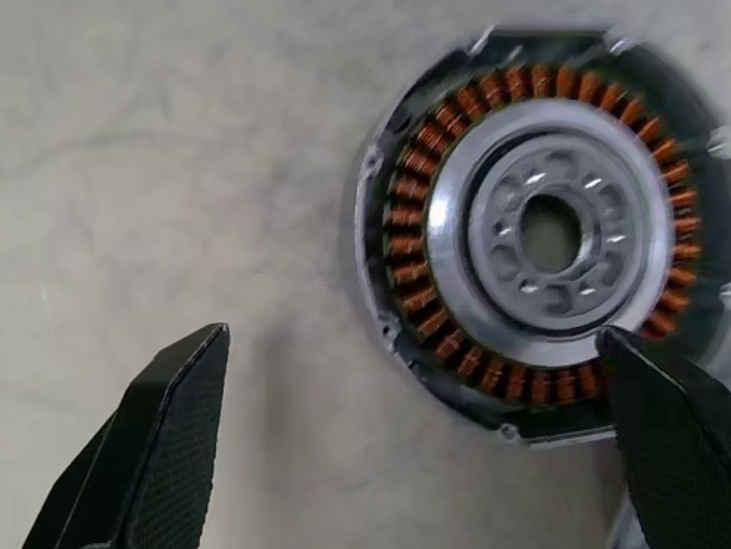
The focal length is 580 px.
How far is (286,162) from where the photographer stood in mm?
143

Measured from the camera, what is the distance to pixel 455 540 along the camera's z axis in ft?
0.48

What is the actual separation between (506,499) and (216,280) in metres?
0.09

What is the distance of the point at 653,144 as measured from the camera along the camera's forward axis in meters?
0.14

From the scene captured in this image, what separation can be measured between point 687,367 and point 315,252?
85 mm

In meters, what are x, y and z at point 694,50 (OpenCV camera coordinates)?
(0.091, -0.062, 0.159)

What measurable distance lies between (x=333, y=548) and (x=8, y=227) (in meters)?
0.11

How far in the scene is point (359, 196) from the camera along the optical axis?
134 mm

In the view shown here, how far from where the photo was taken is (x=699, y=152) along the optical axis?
143 millimetres

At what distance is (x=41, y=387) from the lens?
0.13 m

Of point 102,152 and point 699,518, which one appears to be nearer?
point 699,518

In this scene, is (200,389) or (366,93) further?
(366,93)

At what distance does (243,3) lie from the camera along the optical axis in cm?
14.3

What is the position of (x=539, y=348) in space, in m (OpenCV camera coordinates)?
(0.038, 0.016, 0.129)

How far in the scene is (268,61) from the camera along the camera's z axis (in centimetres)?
14.3

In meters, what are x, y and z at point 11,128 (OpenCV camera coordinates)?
(-0.082, -0.034, 0.131)

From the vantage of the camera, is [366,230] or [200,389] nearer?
[200,389]

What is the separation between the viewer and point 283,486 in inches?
5.40

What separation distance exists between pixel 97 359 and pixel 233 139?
0.200 ft

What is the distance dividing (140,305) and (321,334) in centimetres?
4.3

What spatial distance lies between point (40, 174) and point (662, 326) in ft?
0.49
